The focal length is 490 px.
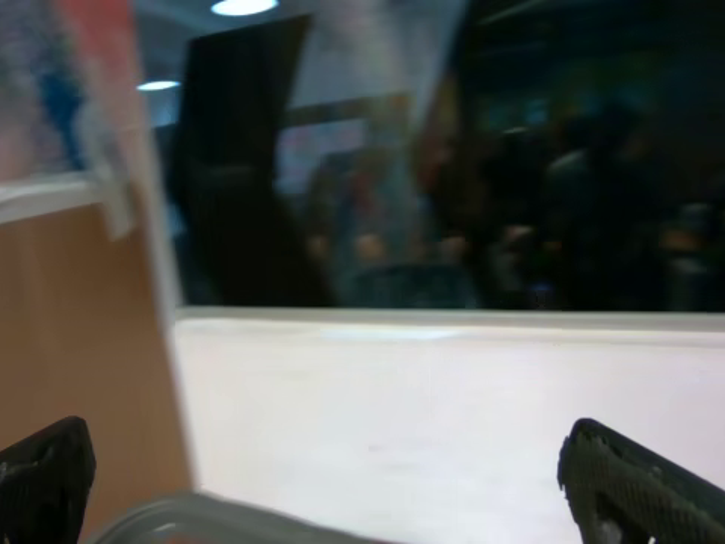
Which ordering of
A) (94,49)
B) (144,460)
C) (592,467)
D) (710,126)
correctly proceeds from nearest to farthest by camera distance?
(592,467)
(710,126)
(94,49)
(144,460)

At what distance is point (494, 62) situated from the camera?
24.92 inches

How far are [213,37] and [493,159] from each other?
1.469 ft

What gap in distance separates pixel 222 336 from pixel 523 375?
1.512 feet

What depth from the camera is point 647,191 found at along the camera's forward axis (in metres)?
0.628

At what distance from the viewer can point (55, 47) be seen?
614 millimetres

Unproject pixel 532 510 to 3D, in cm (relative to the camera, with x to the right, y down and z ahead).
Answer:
(23.9, 33.7, 71.0)

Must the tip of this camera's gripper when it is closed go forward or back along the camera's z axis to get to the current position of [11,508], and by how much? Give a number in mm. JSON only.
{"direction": "back", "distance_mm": 24}

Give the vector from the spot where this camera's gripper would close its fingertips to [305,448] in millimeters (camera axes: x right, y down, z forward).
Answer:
(-85, 252, 696)

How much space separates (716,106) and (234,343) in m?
0.712

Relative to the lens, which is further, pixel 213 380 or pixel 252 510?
pixel 213 380

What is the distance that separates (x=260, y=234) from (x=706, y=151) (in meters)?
0.598

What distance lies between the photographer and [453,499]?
29.11 inches

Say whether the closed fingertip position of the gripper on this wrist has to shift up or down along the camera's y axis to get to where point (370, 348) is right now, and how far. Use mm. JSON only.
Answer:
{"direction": "down", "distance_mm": 78}

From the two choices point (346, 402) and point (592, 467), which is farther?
point (346, 402)

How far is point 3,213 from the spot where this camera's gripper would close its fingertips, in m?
0.618

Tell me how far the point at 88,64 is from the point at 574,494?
791 millimetres

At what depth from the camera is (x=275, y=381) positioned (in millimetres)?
781

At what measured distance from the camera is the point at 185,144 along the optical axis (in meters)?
0.775

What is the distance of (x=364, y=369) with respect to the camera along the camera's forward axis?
2.409ft

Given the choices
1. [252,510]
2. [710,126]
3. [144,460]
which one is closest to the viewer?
[252,510]

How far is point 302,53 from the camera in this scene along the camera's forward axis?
691 mm

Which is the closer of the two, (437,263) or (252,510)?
(252,510)

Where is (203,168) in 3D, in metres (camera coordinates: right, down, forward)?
(-0.259, -0.168, 0.777)

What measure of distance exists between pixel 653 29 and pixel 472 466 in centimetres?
60.0

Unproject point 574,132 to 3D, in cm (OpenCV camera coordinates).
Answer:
(26.3, -17.4, 63.2)

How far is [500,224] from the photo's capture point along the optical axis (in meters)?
0.682
